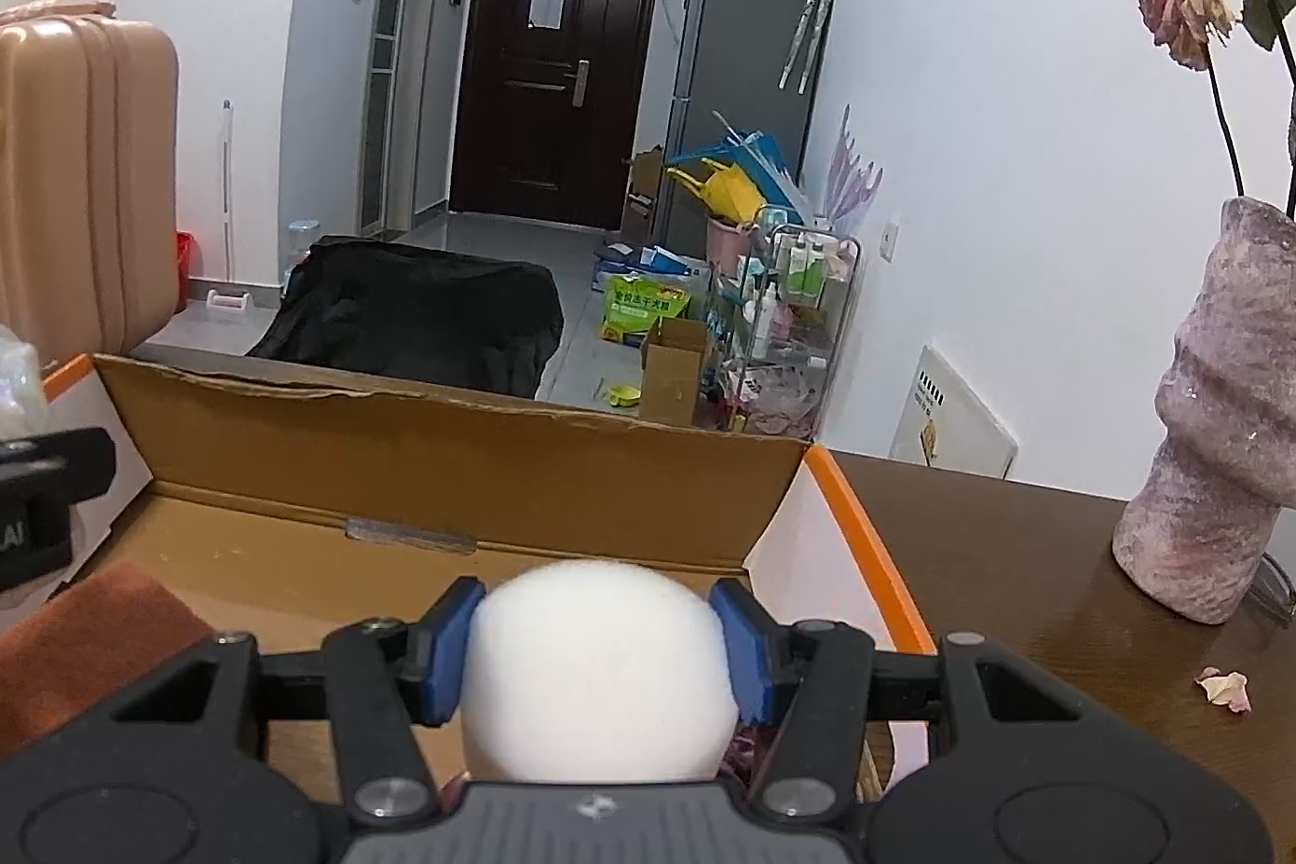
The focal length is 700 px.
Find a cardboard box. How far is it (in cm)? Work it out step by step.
Position in the image: (677, 344)
Edges: (643, 364), (700, 376)
Apparent size = √((700 - 643)² + (376 - 364)²) = 58 px
Actual size ≈ 16.4 cm
Depth = focal length · actual size / apparent size = 700 · 16.4 / 58 = 197.9 cm
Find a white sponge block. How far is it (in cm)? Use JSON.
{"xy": [594, 677], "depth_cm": 10.4}
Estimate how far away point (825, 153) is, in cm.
218.1
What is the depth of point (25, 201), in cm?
25.2
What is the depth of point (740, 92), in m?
2.464
